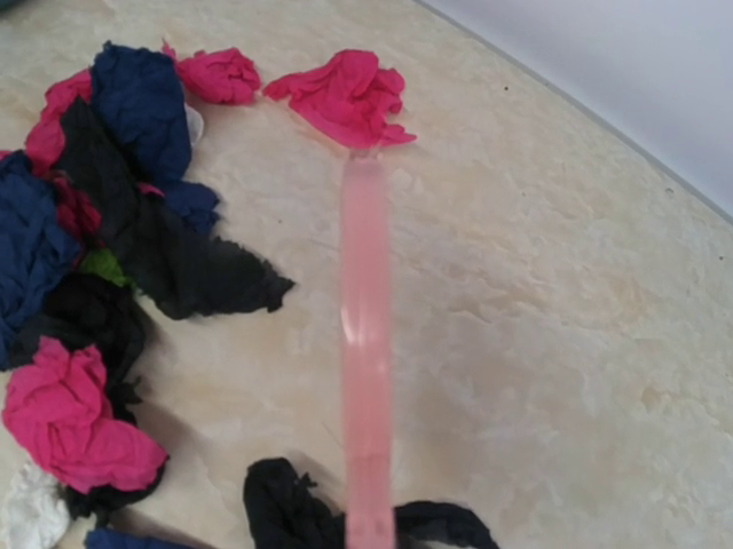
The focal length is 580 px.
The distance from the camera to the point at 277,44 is 0.413 meters.
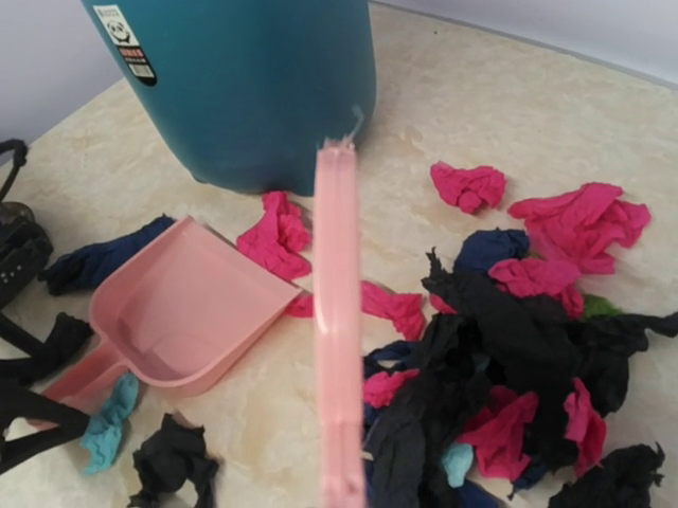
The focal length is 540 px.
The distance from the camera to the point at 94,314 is 0.400 meters.
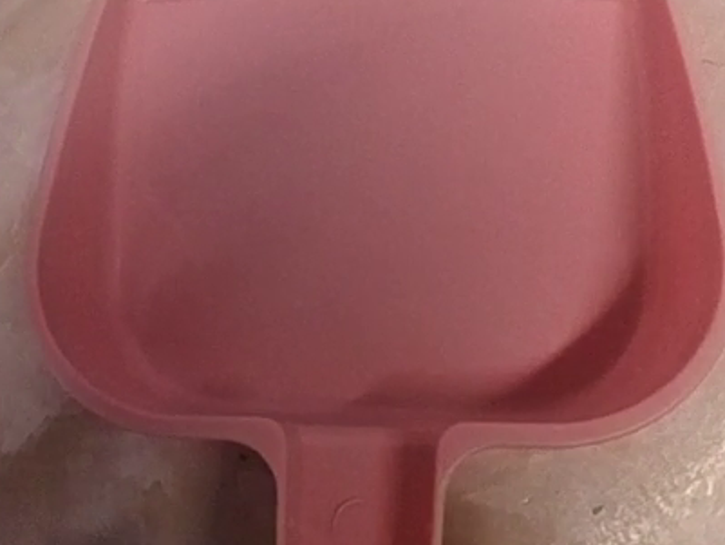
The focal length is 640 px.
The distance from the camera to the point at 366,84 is 0.148 meters.
